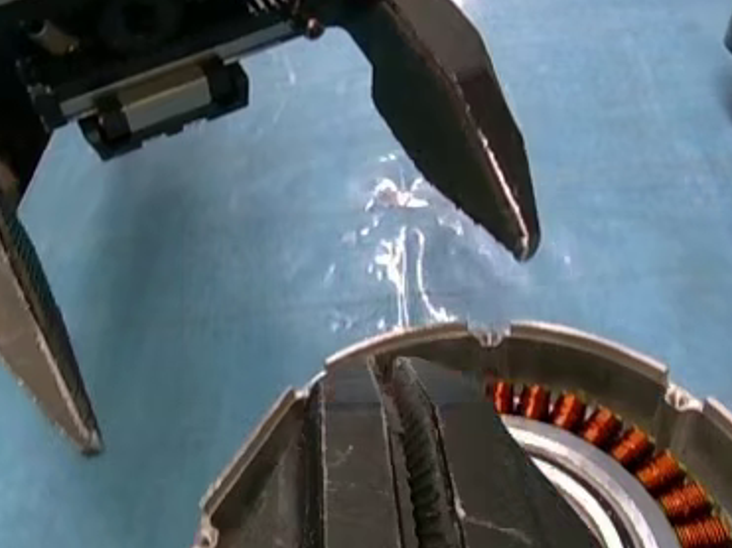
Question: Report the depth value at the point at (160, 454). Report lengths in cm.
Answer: 18.0 cm.

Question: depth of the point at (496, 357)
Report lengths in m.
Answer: 0.149 m.

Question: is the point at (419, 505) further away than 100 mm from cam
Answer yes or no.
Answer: No.

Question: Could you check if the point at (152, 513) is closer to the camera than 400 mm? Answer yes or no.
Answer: Yes.

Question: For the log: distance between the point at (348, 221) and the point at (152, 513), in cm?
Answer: 10.3 cm.

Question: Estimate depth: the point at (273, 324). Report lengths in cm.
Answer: 20.6 cm.

